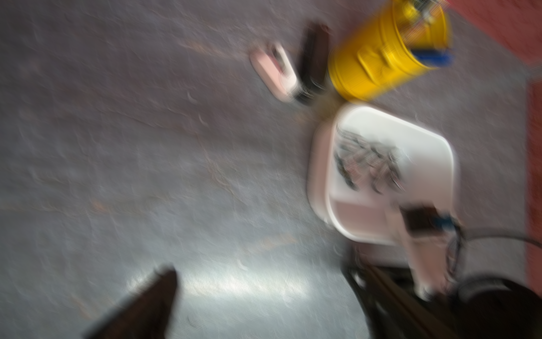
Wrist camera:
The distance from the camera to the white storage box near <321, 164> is 25.6 centimeters.
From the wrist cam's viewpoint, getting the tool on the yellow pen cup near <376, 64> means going up.
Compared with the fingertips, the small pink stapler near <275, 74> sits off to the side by 0.9 centimeters right.
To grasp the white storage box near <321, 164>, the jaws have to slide right.
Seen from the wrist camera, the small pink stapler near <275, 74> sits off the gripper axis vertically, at 7.8 centimeters up.
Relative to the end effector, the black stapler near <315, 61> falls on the right.
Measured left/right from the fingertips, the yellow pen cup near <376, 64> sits 14.1 centimeters right.
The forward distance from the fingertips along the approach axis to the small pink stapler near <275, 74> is 22.1 centimeters.
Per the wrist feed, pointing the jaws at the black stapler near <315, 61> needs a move up.
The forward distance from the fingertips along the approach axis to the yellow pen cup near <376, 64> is 21.8 centimeters.
